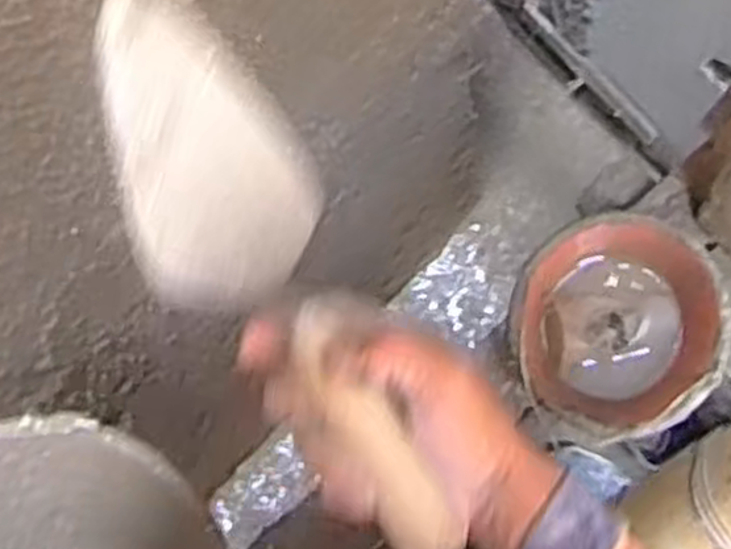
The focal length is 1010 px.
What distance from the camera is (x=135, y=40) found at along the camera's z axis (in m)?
0.504

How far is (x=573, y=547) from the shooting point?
467 millimetres

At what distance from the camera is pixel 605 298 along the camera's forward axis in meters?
1.187

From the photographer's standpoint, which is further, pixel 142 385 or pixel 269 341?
pixel 142 385

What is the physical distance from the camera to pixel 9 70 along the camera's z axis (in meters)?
0.827

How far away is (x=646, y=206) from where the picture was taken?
4.249 feet

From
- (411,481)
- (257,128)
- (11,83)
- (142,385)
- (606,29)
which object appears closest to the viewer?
(411,481)

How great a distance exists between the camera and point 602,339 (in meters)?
1.186

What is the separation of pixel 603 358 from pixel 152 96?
0.822 m

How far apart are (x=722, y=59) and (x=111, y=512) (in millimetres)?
1752

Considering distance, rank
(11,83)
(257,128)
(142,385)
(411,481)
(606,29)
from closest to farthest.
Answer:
(411,481) → (257,128) → (11,83) → (142,385) → (606,29)

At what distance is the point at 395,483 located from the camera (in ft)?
1.549

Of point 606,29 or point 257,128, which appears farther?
point 606,29

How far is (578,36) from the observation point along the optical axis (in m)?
2.847

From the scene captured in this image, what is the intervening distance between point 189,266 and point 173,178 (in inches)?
1.77

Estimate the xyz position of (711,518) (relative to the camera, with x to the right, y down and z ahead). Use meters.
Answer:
(0.216, 0.152, 0.624)

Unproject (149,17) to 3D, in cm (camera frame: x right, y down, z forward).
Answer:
(-10.6, -12.7, 50.5)

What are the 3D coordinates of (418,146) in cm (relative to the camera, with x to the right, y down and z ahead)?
(10.9, -26.4, 208.1)

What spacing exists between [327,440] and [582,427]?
69.7cm

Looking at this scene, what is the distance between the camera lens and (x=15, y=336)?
1.199 meters

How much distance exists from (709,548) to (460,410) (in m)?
0.289

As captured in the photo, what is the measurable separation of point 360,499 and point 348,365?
64mm
